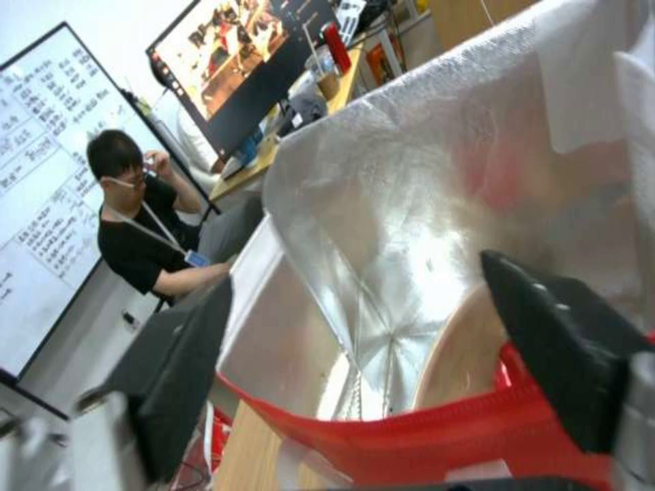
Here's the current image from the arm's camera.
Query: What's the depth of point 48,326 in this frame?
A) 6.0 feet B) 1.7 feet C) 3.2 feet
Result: A) 6.0 feet
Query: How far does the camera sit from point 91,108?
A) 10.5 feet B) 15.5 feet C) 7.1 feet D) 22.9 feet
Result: C) 7.1 feet
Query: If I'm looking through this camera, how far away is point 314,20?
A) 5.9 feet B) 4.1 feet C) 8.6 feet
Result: B) 4.1 feet
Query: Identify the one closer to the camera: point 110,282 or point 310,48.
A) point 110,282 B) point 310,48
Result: B) point 310,48
